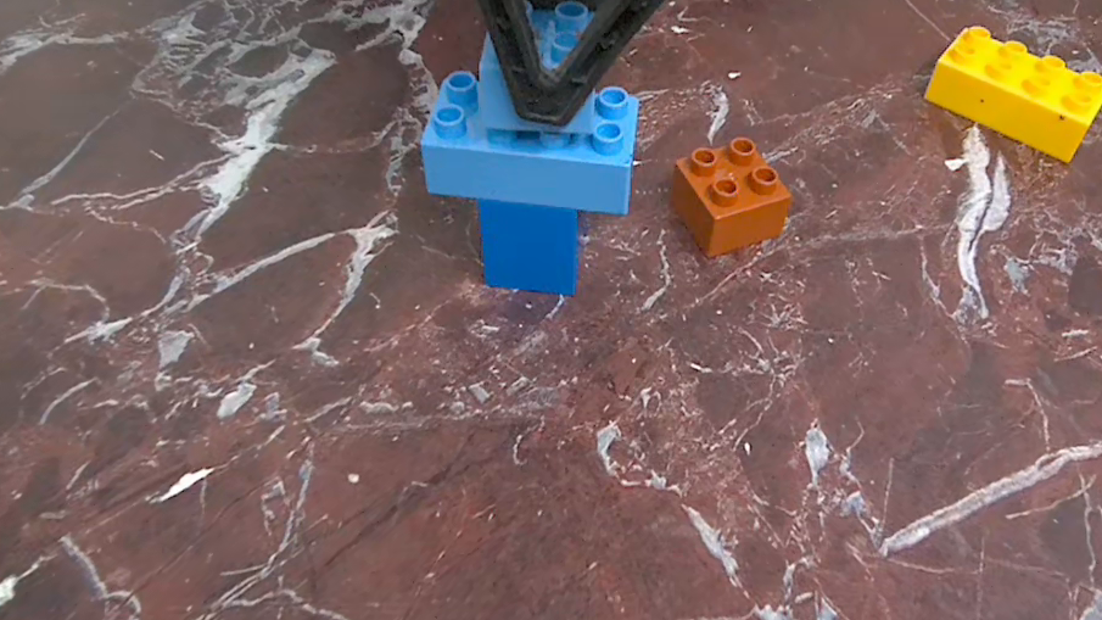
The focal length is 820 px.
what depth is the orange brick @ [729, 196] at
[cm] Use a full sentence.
The range from the camera to the orange brick @ [729, 196] is 28.7 cm.

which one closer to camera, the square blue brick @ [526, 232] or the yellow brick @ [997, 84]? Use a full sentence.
When the square blue brick @ [526, 232] and the yellow brick @ [997, 84] are compared by distance to the camera, the closer is the square blue brick.

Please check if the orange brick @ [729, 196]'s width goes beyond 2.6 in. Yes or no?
no

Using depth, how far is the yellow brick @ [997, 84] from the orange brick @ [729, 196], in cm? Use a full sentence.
The distance of the yellow brick @ [997, 84] from the orange brick @ [729, 196] is about 14.1 cm.

